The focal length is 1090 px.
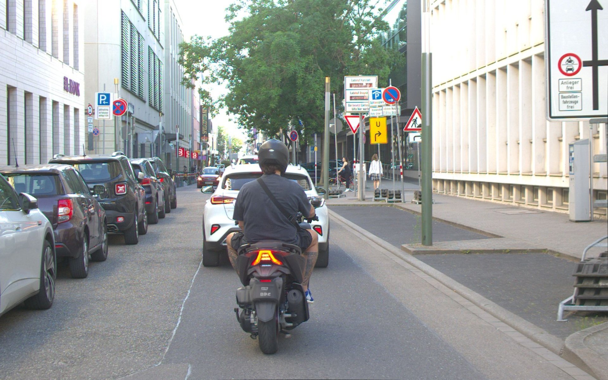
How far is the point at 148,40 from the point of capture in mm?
68841

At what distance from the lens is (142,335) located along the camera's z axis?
31.4 ft

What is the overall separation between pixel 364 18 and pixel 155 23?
22274 mm

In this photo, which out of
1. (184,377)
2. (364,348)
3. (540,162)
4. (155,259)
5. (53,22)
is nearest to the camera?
(184,377)

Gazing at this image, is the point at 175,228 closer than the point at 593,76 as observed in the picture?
No

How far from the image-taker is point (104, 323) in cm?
1043

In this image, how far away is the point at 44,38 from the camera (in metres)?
33.9

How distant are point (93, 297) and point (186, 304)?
1.28 metres

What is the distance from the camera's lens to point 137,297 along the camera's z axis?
12265 mm

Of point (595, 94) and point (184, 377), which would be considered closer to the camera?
point (184, 377)

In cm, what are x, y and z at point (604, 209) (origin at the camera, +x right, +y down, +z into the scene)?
(649, 49, 2327)

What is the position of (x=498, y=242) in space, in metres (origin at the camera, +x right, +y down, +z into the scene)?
(3.39, 0.95, 18.69)

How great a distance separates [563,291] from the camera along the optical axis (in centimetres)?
1247

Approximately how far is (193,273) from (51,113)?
73.9ft

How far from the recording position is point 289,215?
876 cm

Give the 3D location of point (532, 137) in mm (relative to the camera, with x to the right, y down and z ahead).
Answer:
(6064, -1261, 28490)

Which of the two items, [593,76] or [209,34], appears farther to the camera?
[209,34]

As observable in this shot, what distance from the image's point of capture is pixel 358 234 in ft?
75.2

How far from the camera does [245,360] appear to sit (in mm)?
8444

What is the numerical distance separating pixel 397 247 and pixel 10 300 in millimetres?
10796

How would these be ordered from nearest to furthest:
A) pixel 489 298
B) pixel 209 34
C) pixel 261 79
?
pixel 489 298
pixel 261 79
pixel 209 34

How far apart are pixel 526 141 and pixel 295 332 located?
2226 centimetres

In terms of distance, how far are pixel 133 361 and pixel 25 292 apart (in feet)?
6.26
